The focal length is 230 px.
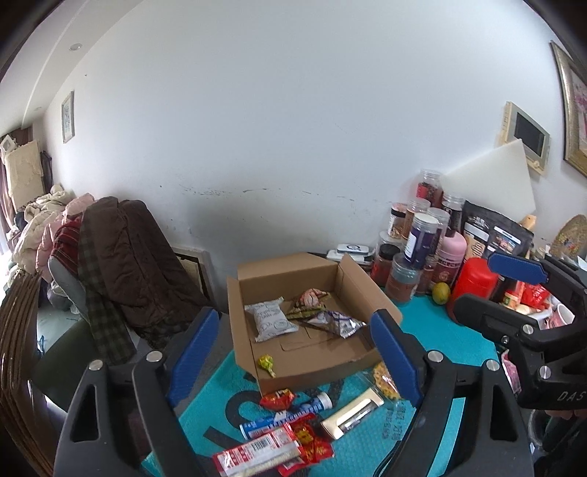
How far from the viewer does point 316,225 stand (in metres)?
0.711

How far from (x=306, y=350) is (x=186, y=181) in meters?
0.727

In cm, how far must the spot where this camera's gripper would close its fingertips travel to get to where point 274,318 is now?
31.6

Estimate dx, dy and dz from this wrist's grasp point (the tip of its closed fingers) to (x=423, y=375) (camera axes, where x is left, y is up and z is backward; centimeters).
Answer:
(-4.6, -1.0, 7.1)

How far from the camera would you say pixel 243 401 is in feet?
1.021

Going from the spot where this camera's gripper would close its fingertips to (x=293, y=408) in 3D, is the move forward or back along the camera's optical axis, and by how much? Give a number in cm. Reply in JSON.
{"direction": "forward", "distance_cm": 15.3}

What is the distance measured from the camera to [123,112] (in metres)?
0.688

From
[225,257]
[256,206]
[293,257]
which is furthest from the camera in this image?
[225,257]

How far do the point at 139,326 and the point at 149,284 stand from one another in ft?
0.497

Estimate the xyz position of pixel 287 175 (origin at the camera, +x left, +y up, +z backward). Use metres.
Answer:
(0.015, 0.221, -0.659)

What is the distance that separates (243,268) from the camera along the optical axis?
1.926ft

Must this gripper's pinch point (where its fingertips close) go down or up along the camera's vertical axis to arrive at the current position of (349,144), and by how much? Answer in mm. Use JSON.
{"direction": "up", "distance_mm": 321}

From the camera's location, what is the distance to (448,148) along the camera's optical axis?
466mm

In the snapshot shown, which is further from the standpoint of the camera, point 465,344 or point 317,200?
point 317,200

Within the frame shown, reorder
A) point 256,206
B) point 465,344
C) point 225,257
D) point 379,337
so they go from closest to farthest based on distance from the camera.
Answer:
point 379,337
point 465,344
point 256,206
point 225,257

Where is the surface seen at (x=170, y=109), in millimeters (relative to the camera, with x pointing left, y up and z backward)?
(460, 525, -640)

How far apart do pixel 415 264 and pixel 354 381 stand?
0.911ft

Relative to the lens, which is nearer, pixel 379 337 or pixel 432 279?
pixel 379 337

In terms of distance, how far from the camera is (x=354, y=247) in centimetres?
67.5

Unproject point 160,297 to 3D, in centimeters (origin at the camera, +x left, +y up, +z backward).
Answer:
(47.6, -17.8, -69.9)

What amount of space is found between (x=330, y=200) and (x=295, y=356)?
0.449 m

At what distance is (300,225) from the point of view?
0.729 metres

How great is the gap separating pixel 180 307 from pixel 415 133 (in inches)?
38.69

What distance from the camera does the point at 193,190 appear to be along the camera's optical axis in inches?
30.88

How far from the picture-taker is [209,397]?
0.306m

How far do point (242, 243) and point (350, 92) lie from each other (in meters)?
0.634
